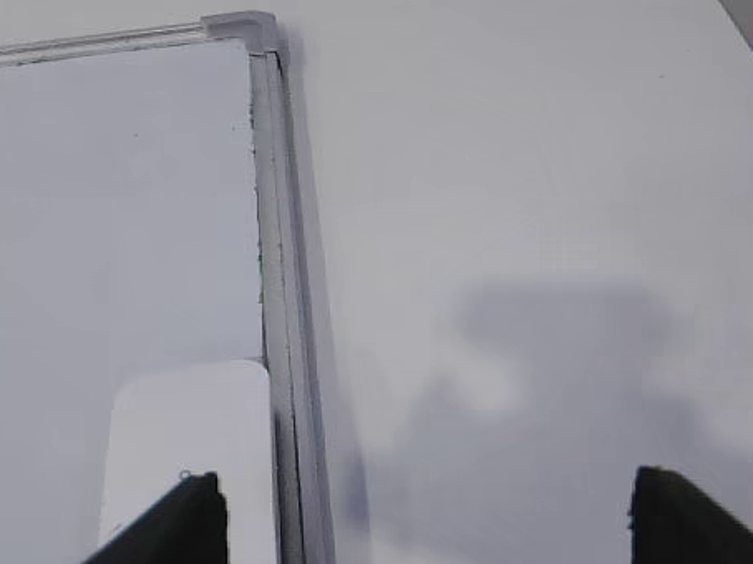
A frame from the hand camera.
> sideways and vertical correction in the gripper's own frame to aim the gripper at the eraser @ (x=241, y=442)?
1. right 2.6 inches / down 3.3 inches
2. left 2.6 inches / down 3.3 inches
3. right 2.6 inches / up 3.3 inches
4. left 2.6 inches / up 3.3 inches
2
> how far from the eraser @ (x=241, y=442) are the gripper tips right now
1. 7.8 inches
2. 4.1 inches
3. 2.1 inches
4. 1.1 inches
1
